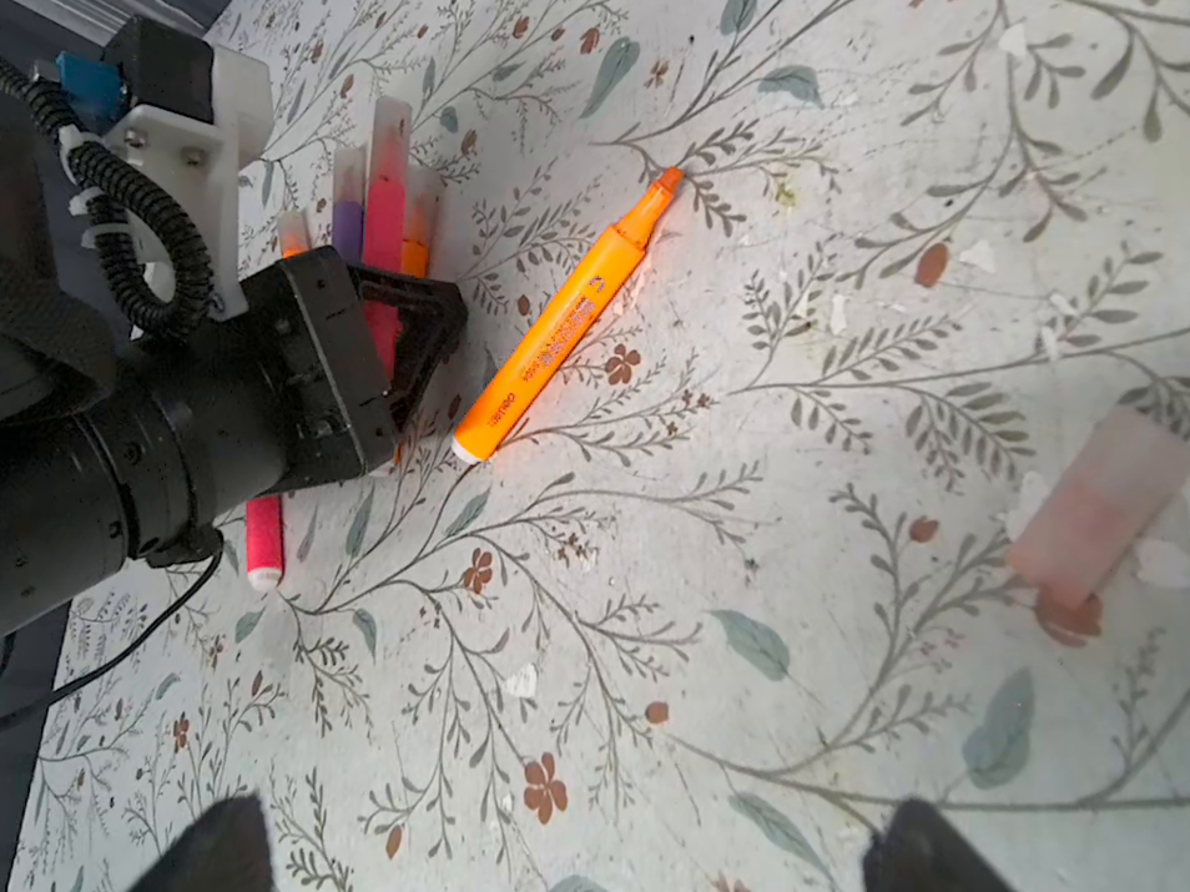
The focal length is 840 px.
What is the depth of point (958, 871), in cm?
7.8
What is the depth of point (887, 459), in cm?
20.0
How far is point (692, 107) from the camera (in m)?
0.28
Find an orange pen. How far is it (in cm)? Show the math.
Position in the image: (619, 250)
Edge pixels: (462, 455), (679, 171)
Span in pixels = sqrt((679 - 462)**2 + (455 - 171)**2) = 357 px
Actual span ~ 12.0 cm
Distance = focal length * actual span / span in pixels = 840 * 12.0 / 357 = 28.2 cm
